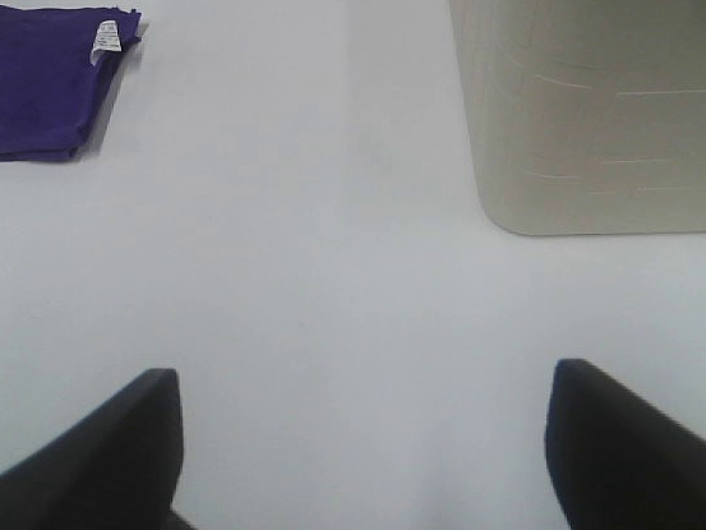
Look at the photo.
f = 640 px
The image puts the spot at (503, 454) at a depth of 33 cm.
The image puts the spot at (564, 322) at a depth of 37 cm.
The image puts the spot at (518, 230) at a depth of 40 cm.
